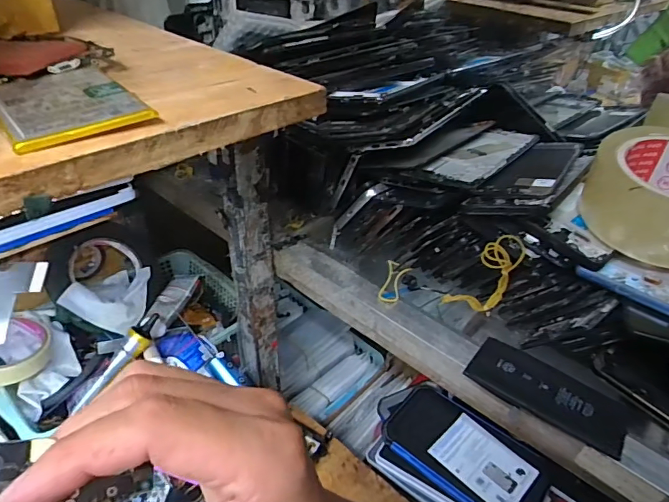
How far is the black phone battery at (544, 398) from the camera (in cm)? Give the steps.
Edge pixels: (472, 357), (625, 438)
True size ≈ 12.1 cm
Size in the image = √((625 - 472)² + (438 - 357)²) = 173 px
Focal length ≈ 460 px
Depth = focal length · true size / size in the image = 460 · 12.1 / 173 = 32.2 cm
